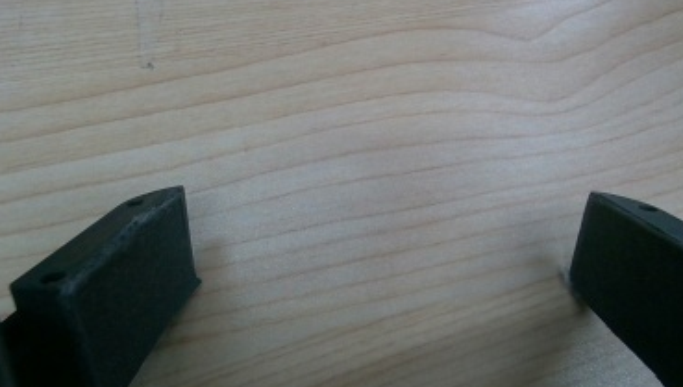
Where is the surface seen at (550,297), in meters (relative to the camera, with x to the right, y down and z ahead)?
(0.050, 0.025, 0.095)

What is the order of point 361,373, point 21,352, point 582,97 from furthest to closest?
point 582,97 → point 361,373 → point 21,352

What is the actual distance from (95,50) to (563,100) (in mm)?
144

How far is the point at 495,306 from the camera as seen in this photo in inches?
3.68

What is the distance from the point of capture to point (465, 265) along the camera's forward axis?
0.097 m

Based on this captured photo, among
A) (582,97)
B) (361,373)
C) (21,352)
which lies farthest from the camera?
(582,97)

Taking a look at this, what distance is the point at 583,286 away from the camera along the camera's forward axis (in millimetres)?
88

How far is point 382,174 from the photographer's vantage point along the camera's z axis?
0.352ft

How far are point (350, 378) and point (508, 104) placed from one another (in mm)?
87

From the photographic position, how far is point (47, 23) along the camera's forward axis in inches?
5.08

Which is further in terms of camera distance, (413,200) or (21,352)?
(413,200)

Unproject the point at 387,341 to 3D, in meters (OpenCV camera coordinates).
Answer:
(0.010, 0.033, 0.090)

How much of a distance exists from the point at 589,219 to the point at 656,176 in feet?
0.151

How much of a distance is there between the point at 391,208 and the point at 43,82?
0.360ft

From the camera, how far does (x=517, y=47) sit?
126 millimetres

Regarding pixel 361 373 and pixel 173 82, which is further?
pixel 173 82

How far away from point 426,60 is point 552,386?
9.3cm

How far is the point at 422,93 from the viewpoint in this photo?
11.8 cm

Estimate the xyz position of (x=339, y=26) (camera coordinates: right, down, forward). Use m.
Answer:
(-0.001, -0.054, 0.130)

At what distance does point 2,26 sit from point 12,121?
0.039 m

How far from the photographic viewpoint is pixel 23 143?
0.361ft

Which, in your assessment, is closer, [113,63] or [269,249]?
[269,249]

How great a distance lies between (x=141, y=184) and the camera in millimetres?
105
